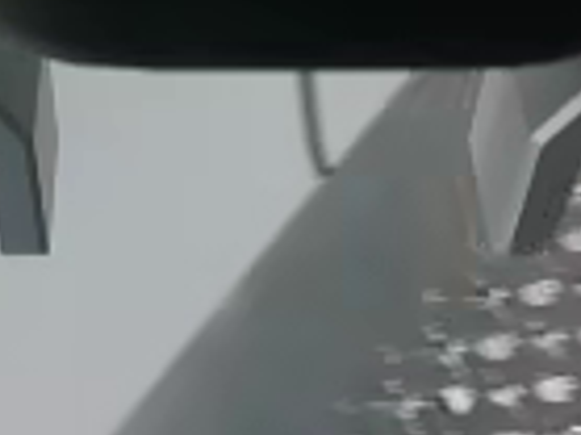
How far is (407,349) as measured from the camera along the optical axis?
377 millimetres

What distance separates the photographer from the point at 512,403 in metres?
0.370

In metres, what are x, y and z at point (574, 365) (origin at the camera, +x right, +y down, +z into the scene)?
(0.080, 0.042, 0.371)

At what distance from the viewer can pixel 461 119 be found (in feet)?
1.294

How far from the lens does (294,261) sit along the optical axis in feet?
1.274

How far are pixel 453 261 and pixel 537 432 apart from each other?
2.13 inches

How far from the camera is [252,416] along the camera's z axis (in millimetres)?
377

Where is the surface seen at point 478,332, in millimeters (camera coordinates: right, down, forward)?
(54, 33, 377)

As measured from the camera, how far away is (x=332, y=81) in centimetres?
40.5

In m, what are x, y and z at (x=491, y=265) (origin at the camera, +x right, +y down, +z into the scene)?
(0.059, 0.014, 0.381)

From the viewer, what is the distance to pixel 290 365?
0.380 meters

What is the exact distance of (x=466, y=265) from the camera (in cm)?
38.2

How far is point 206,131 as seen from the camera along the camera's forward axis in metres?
0.405
